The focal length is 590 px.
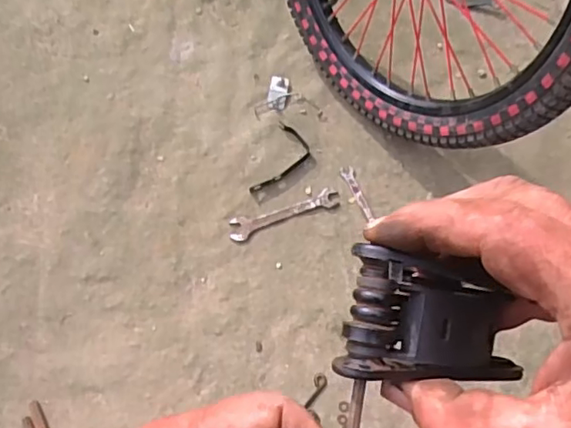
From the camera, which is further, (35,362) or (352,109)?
(352,109)

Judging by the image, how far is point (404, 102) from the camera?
0.747m

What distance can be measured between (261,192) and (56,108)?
0.318m

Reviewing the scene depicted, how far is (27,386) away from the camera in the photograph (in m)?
0.693

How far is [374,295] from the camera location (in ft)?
0.653

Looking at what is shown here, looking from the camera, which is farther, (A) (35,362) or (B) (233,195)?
(B) (233,195)

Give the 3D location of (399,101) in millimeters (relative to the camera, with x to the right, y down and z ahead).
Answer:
(147, -144, 753)

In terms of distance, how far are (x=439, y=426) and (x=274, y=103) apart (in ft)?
2.246

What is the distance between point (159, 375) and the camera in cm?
70.3

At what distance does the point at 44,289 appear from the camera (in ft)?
2.420

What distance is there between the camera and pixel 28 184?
78.7cm

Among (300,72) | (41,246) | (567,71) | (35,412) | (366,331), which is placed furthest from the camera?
(300,72)

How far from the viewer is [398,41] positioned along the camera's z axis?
2.685 feet

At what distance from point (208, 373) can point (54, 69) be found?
0.494 meters

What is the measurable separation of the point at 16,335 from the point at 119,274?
0.460 feet

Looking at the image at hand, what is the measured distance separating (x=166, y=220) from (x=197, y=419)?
58.8 cm

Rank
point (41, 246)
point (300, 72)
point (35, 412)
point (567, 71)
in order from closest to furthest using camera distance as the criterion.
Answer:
1. point (567, 71)
2. point (35, 412)
3. point (41, 246)
4. point (300, 72)

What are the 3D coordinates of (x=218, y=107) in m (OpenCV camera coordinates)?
(-0.095, -0.151, 0.830)

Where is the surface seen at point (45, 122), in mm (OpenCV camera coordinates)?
(-336, -128, 819)

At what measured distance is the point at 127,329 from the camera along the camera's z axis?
0.719 meters

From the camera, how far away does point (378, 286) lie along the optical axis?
198 mm

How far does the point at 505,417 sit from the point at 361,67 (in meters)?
0.670

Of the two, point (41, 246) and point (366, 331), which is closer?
point (366, 331)
